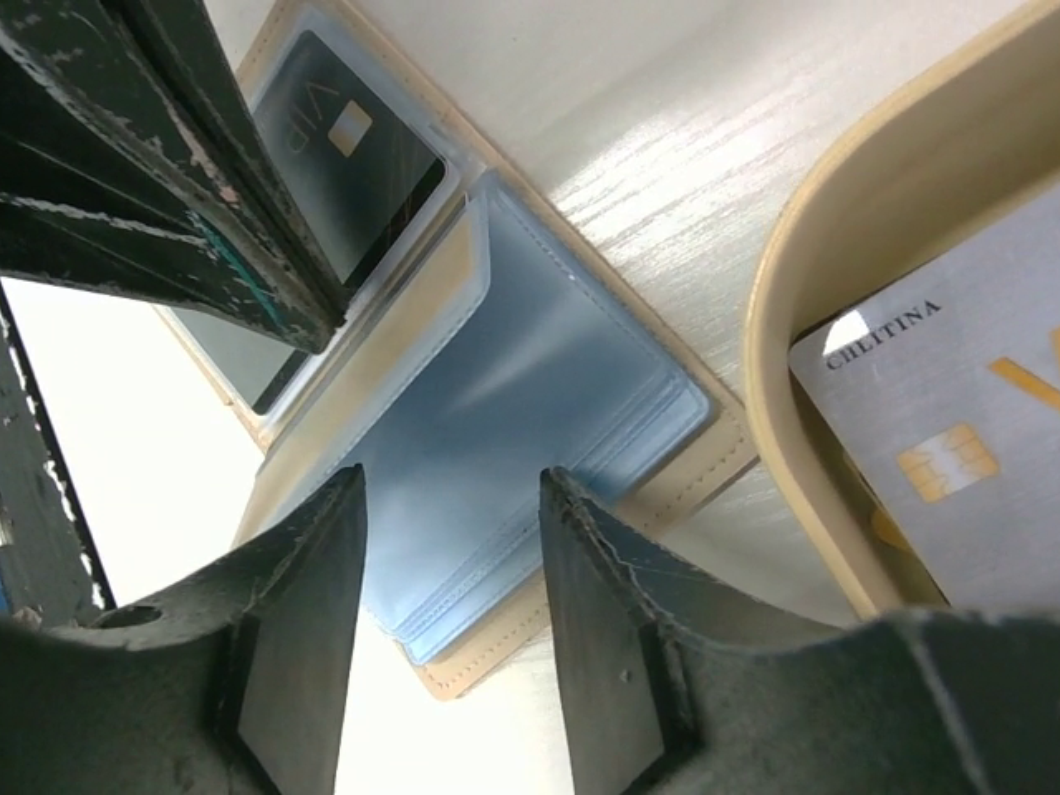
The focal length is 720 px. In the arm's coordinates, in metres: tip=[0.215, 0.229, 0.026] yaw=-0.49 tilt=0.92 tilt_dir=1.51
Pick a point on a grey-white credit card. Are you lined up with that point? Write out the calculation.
Grey-white credit card: pixel (981, 380)
Where the gripper would land if lowered vertically: (474, 472)
Offset right in the image ≈ 0.090 m
Offset up in the image ≈ 0.023 m
Image right, in the arm's axes = (cos(yaw), sin(yaw)) = (cos(-0.49), sin(-0.49)) = (0.882, -0.471)
Image up, in the arm's axes = (-sin(yaw), cos(yaw)) = (0.471, 0.882)
Move = offset right · image right + offset up · image up = 0.090 · (0.882, -0.471) + 0.023 · (0.471, 0.882) = (0.090, -0.022) m
Goal = tip + move = (0.215, 0.229) + (0.090, -0.022) = (0.305, 0.207) m
Distance to move = √(0.090² + (-0.022)²) = 0.093 m
Lined up (within 0.02 m)? 0.093 ≥ 0.02, so no
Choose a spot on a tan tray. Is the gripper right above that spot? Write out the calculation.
Tan tray: pixel (1044, 91)
Where the gripper would land if lowered vertically: (474, 472)
Offset right in the image ≈ 0.097 m
Offset up in the image ≈ 0.065 m
Image right, in the arm's axes = (cos(yaw), sin(yaw)) = (cos(-0.49), sin(-0.49)) = (0.882, -0.471)
Image up, in the arm's axes = (-sin(yaw), cos(yaw)) = (0.471, 0.882)
Move = offset right · image right + offset up · image up = 0.097 · (0.882, -0.471) + 0.065 · (0.471, 0.882) = (0.116, 0.012) m
Goal = tip + move = (0.215, 0.229) + (0.116, 0.012) = (0.331, 0.241) m
Distance to move = √(0.116² + 0.012²) = 0.117 m
Lined up (within 0.02 m)? 0.117 ≥ 0.02, so no
